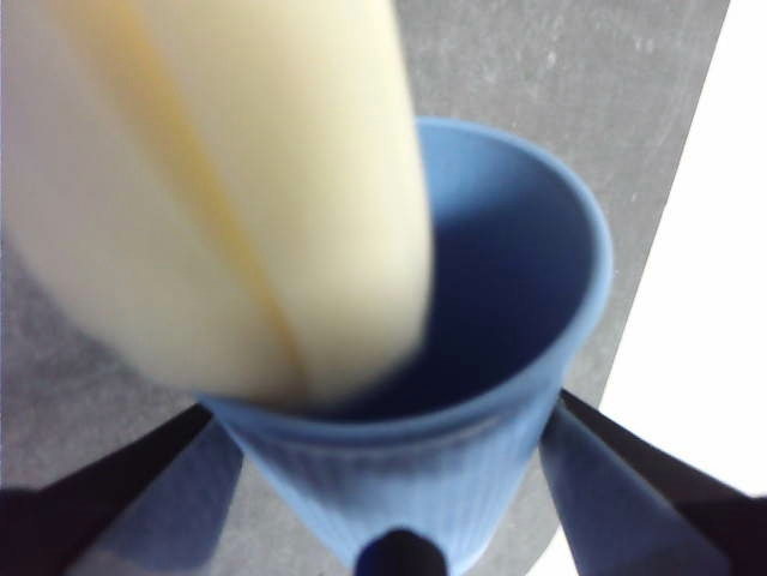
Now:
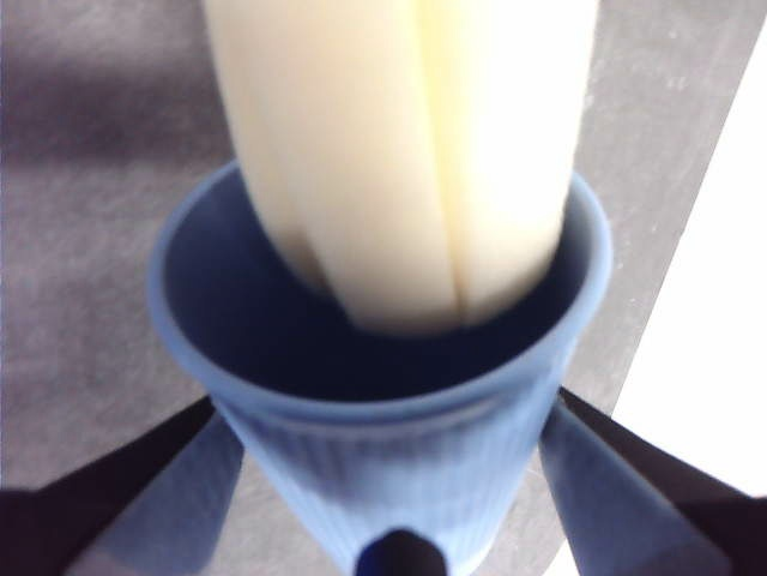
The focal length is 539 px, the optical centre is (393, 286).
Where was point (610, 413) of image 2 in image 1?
[604, 389]
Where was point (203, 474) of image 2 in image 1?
on the gripper
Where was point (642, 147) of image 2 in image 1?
[614, 110]
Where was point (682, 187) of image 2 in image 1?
[661, 155]
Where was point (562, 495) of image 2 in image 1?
on the gripper
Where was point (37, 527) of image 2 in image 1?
on the gripper
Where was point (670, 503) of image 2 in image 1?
on the gripper
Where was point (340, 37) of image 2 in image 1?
out of view
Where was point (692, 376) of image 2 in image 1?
[682, 346]
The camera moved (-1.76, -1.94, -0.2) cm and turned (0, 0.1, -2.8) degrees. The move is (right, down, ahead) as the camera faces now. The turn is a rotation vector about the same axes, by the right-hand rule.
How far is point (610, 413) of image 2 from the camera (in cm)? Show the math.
Same point in image 1: (604, 389)
Lens distortion: small
Without the rotation = (604, 389) rotated by (0, -0.1, 2.8) degrees = (598, 399)
Shift in y = 399 − 413 = -14 px
Pixels from centre = 399 − 286 = 113 px
Depth = (focal length × move down − pixels from centre × move ahead) / shift = (539 × (-1.94) − 113 × (-0.2)) / (-14) = (-1045.66 − (-22.6)) / (-14) = -1023.06 / (-14) = 73.1 cm
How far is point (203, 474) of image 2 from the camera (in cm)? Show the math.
Same point in image 1: it moves with the camera, so can't triangulate
Depth by eye ≈ 10.2 cm
